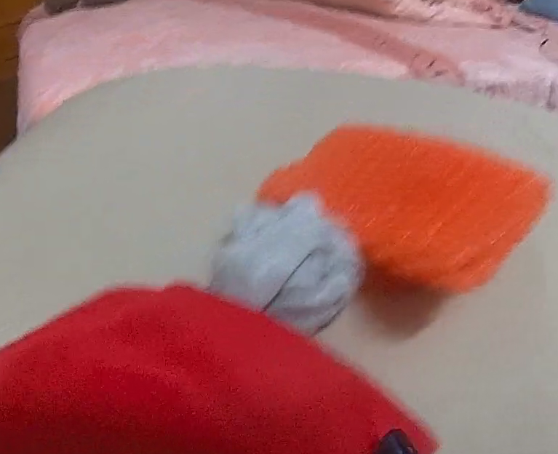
**Distance of the crumpled light blue rag near 287,264 from the lens?
A: 6.1cm B: 1.3cm C: 13.2cm D: 2.8cm**
C

**What's nearer the camera in this picture, the point at 94,6 or the red cloth near 158,439?
A: the point at 94,6 B: the red cloth near 158,439**
B

**What's the spatial distance between the red cloth near 158,439 and the crumpled light blue rag near 287,264?
A: 14.2cm B: 6.6cm C: 4.5cm D: 9.7cm**
B

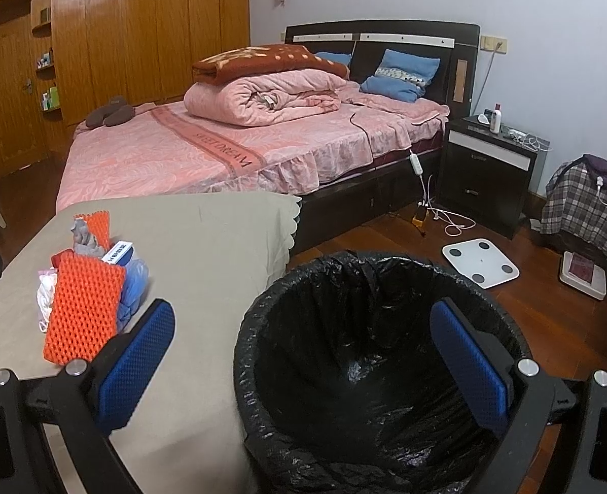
**Distance of the lined bin near 383,391 from the lens?
A: 42.7cm B: 175.4cm C: 355.3cm D: 86.6cm**
A

**What's nearer the camera in this picture, the point at 359,215 or the point at 178,105?
A: the point at 359,215 B: the point at 178,105**
A

**What's the spatial distance between the lined bin near 383,391 and the point at 284,203?
A: 39.9cm B: 28.2cm**
A

